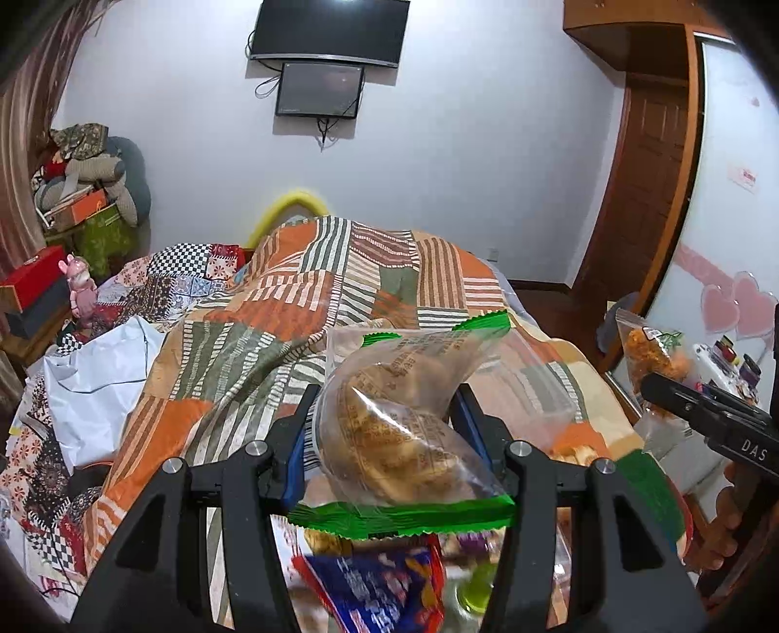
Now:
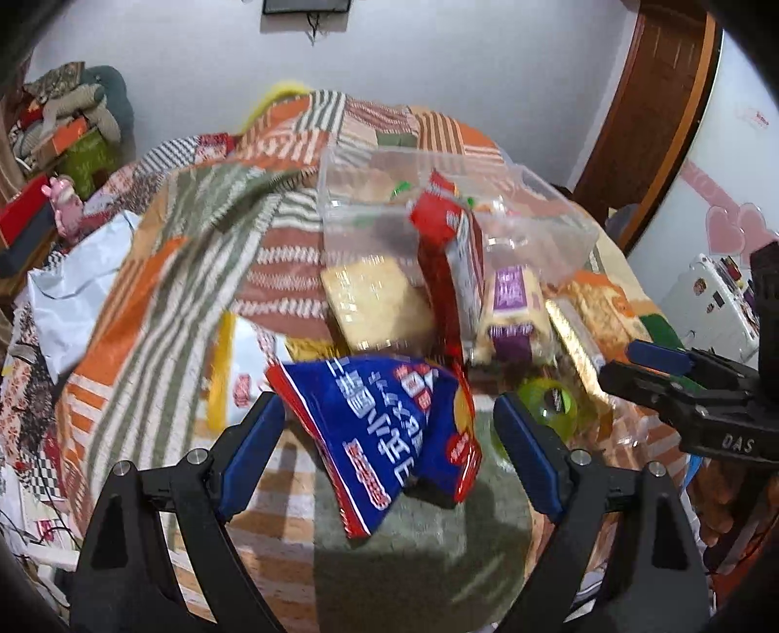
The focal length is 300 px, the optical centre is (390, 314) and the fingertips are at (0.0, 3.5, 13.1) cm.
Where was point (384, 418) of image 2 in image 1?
[375, 602]
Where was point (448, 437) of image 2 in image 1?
[418, 611]
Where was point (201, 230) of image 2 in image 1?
[220, 403]
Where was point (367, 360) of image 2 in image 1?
[365, 561]
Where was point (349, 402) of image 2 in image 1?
[352, 590]
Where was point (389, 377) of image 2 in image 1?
[379, 578]
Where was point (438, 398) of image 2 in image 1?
[411, 594]
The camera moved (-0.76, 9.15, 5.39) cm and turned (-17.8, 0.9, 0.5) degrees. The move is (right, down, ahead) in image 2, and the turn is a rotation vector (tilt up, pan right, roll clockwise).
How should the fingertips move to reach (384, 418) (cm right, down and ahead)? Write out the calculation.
Match in image 1: (375, 602)
Lens distortion: too large to triangulate
Depth by eye: about 11.3 cm
Right of the camera: about -0.2 cm
Down from the camera: about 4.1 cm
From the fingertips = (right, down, depth) - fingertips = (-0.2, 4.1, 11.3) - (0.0, 3.5, 13.1) = (-0.2, 0.6, -1.8) cm
Between the fingers? yes
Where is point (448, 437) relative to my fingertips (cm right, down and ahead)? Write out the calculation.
Match in image 1: (418, 611)
Lens distortion: too large to triangulate
Depth by eye: about 11.6 cm
Right of the camera: about 2.4 cm
Down from the camera: about 5.1 cm
From the fingertips = (right, down, depth) - fingertips = (2.4, 5.1, 11.6) - (0.0, 3.5, 13.1) = (2.4, 1.6, -1.5) cm
Between the fingers? maybe
